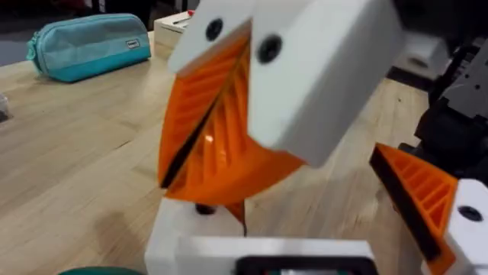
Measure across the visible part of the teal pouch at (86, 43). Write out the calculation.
Actual size ≈ 10.3 cm
Endpoints: (82, 18), (93, 75)
Apparent size = √((93 - 82)² + (75 - 18)²) = 58 px
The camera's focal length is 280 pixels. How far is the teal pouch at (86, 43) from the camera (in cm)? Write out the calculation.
Distance = focal length · actual size / apparent size = 280 · 10.3 / 58 = 49.7 cm
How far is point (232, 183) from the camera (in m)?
0.12
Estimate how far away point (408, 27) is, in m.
0.11
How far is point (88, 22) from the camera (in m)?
0.51
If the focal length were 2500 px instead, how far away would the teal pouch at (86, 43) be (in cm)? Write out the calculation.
Distance = focal length · actual size / apparent size = 2500 · 10.3 / 58 = 444.0 cm
